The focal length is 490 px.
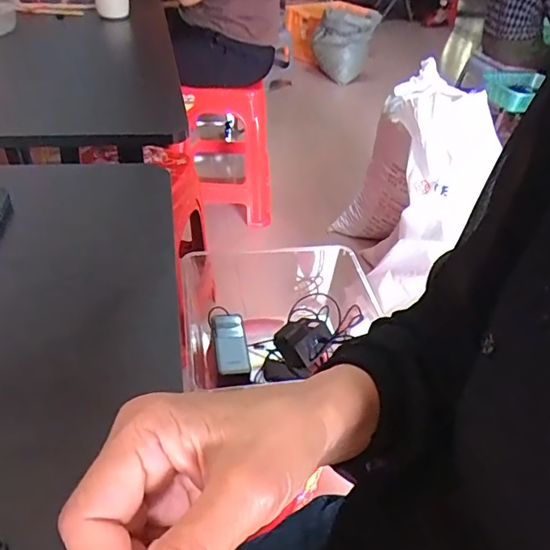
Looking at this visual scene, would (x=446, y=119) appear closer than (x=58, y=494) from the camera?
No

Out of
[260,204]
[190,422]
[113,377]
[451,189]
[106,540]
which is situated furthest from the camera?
[260,204]

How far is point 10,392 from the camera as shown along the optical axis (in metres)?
0.549

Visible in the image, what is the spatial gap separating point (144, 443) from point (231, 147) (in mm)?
1939

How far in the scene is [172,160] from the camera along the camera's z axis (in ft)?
4.033

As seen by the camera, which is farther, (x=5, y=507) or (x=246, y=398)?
(x=5, y=507)

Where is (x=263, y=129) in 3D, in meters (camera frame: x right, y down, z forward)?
(-0.039, -0.492, 1.670)

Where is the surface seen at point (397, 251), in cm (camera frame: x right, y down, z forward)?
(33.0, -6.4, 132.9)

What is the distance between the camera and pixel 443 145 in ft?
4.373

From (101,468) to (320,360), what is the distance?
24.96 inches

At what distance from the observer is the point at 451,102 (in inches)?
53.31

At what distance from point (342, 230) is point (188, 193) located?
0.788 m

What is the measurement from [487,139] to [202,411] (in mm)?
1364

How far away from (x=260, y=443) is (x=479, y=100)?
4.801ft

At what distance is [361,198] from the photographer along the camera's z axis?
5.906ft

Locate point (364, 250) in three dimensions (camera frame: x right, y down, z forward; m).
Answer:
(0.319, -0.087, 1.756)

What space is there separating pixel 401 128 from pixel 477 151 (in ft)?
1.067

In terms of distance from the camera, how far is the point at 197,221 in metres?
1.244

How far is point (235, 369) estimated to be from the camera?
2.568 feet

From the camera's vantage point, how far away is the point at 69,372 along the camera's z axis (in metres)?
0.605

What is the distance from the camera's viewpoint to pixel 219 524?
169mm

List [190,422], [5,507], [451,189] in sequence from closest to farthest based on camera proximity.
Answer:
1. [190,422]
2. [5,507]
3. [451,189]

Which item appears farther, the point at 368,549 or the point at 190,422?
the point at 368,549
